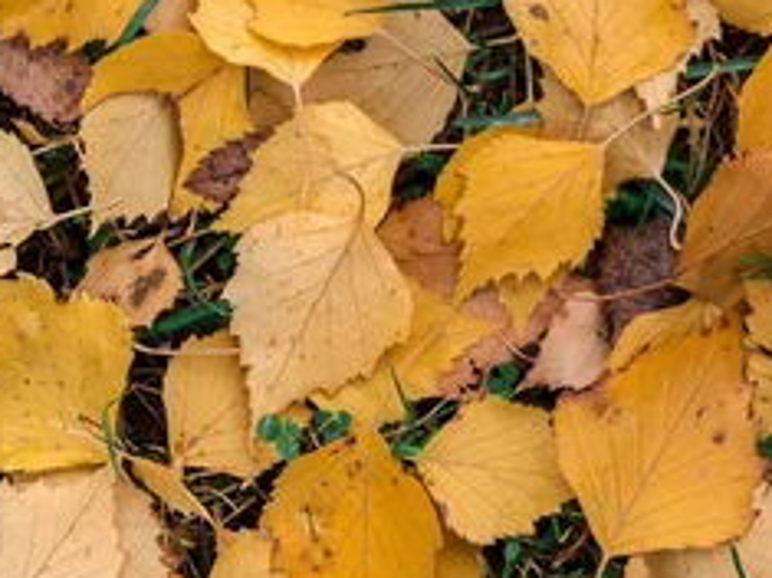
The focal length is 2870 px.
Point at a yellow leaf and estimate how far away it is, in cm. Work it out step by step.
Location: (665, 448)
Edge pixels: (612, 553), (724, 330)
Apparent size = sqrt((724 - 612)^2 + (553 - 330)^2) = 250 px
Physical size: about 6.0 cm
Distance from the camera = focal length * physical size / apparent size = 2870 * 6.0 / 250 = 68.9 cm
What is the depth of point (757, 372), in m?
0.698
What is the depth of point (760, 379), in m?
0.698
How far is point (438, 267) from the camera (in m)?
0.708
